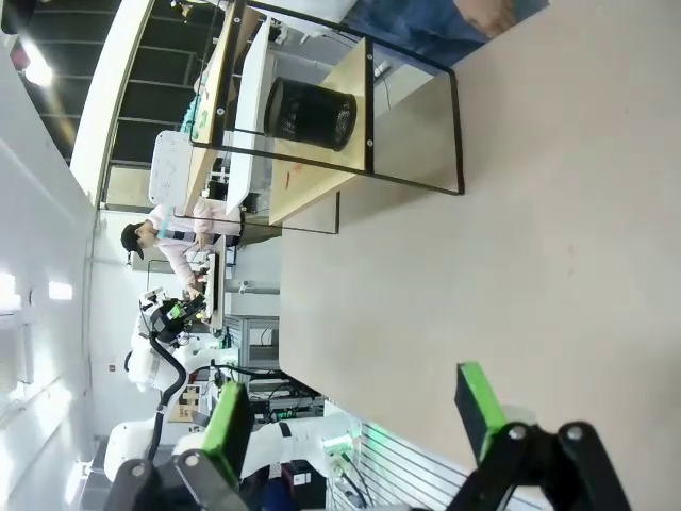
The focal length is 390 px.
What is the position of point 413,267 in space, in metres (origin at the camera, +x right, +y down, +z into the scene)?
(0.116, 0.007, 0.608)

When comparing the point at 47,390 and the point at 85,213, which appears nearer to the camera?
the point at 47,390

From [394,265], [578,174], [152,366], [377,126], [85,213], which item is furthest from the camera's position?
[85,213]

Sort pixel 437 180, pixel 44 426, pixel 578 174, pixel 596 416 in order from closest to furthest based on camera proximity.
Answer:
pixel 596 416 → pixel 578 174 → pixel 437 180 → pixel 44 426

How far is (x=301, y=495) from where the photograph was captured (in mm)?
1645

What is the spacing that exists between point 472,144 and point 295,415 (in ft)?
7.719

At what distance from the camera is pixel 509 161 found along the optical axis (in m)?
0.437

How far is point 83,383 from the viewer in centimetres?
440.9

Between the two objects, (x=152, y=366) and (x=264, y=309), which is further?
(x=264, y=309)

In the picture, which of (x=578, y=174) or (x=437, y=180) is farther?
(x=437, y=180)

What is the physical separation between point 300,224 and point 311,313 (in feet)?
0.855

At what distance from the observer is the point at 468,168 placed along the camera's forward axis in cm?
50.3

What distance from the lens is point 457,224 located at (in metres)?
0.521

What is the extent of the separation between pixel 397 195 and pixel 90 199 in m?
5.321

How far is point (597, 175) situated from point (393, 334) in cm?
42.1

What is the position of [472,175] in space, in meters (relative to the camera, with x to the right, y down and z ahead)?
(0.180, -0.120, 0.495)

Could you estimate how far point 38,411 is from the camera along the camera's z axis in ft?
8.630

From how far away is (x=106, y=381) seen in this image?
4.889 metres

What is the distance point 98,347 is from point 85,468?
1.845m

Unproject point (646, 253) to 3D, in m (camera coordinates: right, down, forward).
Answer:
(0.283, -0.009, 0.276)

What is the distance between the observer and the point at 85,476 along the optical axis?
3544 mm

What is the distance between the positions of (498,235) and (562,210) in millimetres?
97

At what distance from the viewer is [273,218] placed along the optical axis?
759mm
